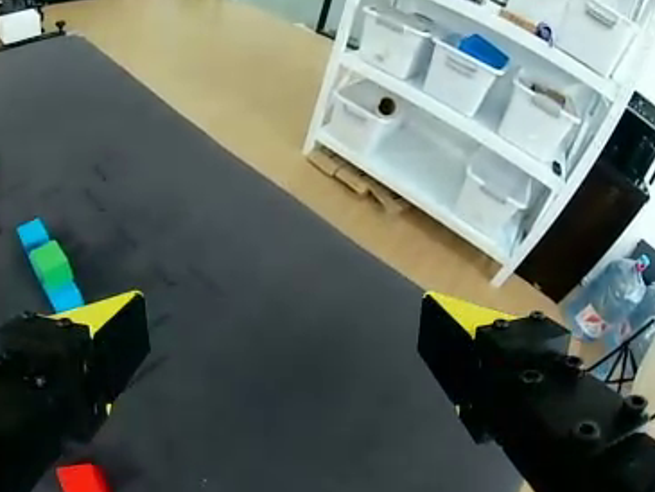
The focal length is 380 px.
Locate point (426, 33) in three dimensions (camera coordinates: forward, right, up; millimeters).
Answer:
(1239, 392, 783)

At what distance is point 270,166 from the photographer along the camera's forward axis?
1697 mm

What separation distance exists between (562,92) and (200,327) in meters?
1.731

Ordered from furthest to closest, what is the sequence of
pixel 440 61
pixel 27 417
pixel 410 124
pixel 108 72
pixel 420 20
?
pixel 410 124, pixel 420 20, pixel 440 61, pixel 108 72, pixel 27 417

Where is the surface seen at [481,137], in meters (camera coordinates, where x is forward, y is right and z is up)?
(1.285, 0.578, 0.377)

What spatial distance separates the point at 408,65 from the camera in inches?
52.17

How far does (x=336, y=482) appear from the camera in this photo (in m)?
0.289

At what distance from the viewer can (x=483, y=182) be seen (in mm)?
1394

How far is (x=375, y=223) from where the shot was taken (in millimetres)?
1638

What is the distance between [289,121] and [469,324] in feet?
6.668

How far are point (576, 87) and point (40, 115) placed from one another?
74.26 inches

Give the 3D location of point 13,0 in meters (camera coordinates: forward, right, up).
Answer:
(1.416, -2.039, 1.455)

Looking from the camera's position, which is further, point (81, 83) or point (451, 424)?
point (81, 83)

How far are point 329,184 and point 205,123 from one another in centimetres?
71.3

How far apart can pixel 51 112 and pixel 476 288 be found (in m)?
1.567

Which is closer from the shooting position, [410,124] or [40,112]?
[40,112]

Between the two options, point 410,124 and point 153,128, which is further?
point 410,124

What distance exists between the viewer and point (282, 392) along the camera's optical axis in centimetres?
33.6

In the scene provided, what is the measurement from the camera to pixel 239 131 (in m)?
1.812

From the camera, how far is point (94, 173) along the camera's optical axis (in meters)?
0.431

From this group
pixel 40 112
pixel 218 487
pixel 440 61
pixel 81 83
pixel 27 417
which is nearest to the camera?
pixel 27 417

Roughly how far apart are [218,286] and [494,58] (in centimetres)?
143.5

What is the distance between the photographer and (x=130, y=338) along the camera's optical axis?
0.097 metres
